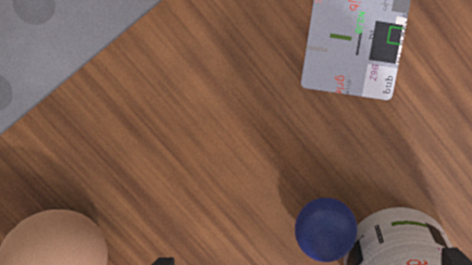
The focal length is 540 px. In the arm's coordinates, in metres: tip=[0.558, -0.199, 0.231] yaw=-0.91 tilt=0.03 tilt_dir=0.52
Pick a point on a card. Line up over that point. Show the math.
Card: at (359, 17)
Spot straight below the gripper: (304, 132)
Offset right in the image ~ 0.034 m
Offset up in the image ~ 0.068 m
Image right, in the arm's axes = (cos(yaw), sin(yaw)) = (cos(-0.91), sin(-0.91)) = (0.614, -0.790)
Image up, in the arm's axes = (-sin(yaw), cos(yaw)) = (0.790, 0.614)
Move = offset right * image right + offset up * image up = 0.034 * (0.614, -0.790) + 0.068 * (0.790, 0.614) = (0.075, 0.015) m
Target = tip + move = (0.558, -0.199) + (0.075, 0.015) = (0.633, -0.184) m
Distance to move = sqrt(0.075**2 + 0.015**2) = 0.076 m
Lined up before the move (within 0.02 m)? 0.076 >= 0.02, so no
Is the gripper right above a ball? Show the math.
Ball: at (325, 229)
Spot straight below the gripper: (304, 132)
Offset right in the image ~ 0.010 m
Offset up in the image ~ -0.044 m
Image right, in the arm's axes = (cos(yaw), sin(yaw)) = (cos(-0.91), sin(-0.91)) = (0.614, -0.790)
Image up, in the arm's axes = (-sin(yaw), cos(yaw)) = (0.790, 0.614)
Move = offset right * image right + offset up * image up = 0.010 * (0.614, -0.790) + (-0.044) * (0.790, 0.614) = (-0.029, -0.035) m
Target = tip + move = (0.558, -0.199) + (-0.029, -0.035) = (0.529, -0.234) m
Distance to move = sqrt((-0.029)**2 + (-0.035)**2) = 0.045 m
Lined up (within 0.02 m)? 0.045 >= 0.02, so no
